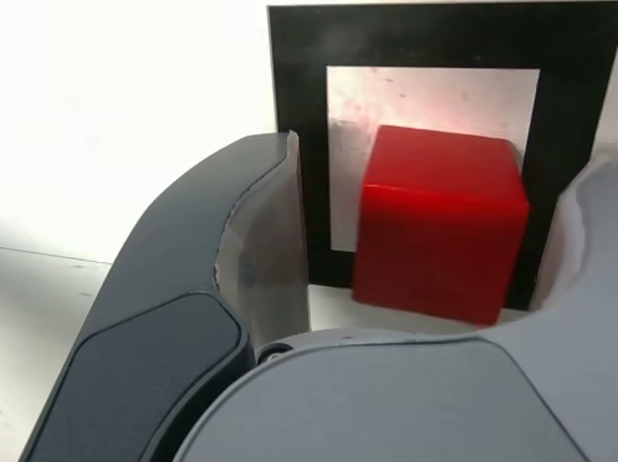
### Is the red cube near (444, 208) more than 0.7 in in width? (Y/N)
Y

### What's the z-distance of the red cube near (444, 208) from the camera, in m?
~0.120 m

